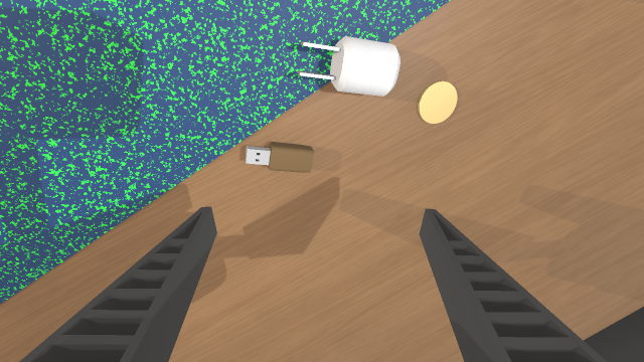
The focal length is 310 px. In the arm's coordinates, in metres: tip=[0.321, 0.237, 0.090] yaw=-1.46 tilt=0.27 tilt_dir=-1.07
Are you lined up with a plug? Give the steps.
Plug: pixel (282, 157)
Spot straight below the gripper: (295, 169)
Gap right in the picture ≈ -0.009 m
Gap up in the picture ≈ 0.013 m
Picture right, in the arm's axes = (cos(yaw), sin(yaw)) = (cos(-1.46), sin(-1.46)) = (0.111, -0.994)
Picture up, in the arm's axes = (-sin(yaw), cos(yaw)) = (0.994, 0.111)
Move = gap right * picture right + gap up * picture up = -0.009 * (0.111, -0.994) + 0.013 * (0.994, 0.111) = (0.012, 0.010) m
Target = tip + move = (0.321, 0.237) + (0.012, 0.010) = (0.333, 0.247) m
Distance to move = sqrt(0.012^2 + 0.010^2) = 0.016 m
Lined up (within 0.02 m)? 0.016 < 0.02, so yes
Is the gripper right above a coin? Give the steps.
Coin: pixel (437, 102)
Spot straight below the gripper: (295, 169)
Gap right in the picture ≈ 0.083 m
Gap up in the picture ≈ 0.036 m
Picture right, in the arm's axes = (cos(yaw), sin(yaw)) = (cos(-1.46), sin(-1.46)) = (0.111, -0.994)
Picture up, in the arm's axes = (-sin(yaw), cos(yaw)) = (0.994, 0.111)
Move = gap right * picture right + gap up * picture up = 0.083 * (0.111, -0.994) + 0.036 * (0.994, 0.111) = (0.045, -0.079) m
Target = tip + move = (0.321, 0.237) + (0.045, -0.079) = (0.366, 0.158) m
Distance to move = sqrt(0.045^2 + (-0.079)^2) = 0.091 m
Lined up (within 0.02 m)? 0.091 >= 0.02, so no
